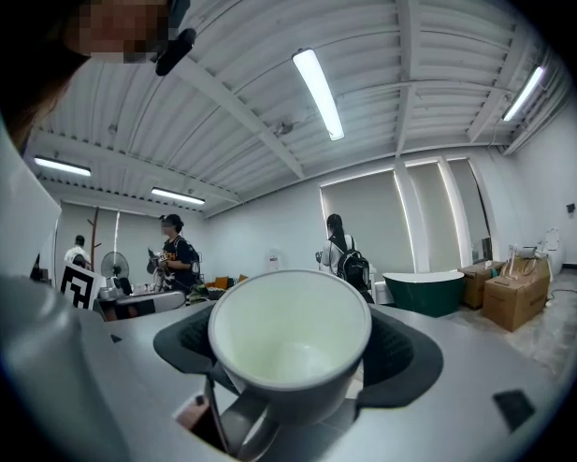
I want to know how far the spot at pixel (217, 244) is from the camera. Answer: Around 466cm.
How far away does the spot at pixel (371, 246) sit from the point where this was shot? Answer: The spot at pixel (371, 246) sits about 263cm away.
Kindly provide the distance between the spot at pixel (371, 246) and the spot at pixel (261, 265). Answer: That's roughly 272cm.
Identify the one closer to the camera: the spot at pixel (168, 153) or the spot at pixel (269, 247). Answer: Pretty sure it's the spot at pixel (168, 153).
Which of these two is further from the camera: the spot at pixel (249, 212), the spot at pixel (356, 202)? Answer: It's the spot at pixel (249, 212).
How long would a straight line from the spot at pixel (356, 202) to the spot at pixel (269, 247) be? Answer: About 235cm apart.
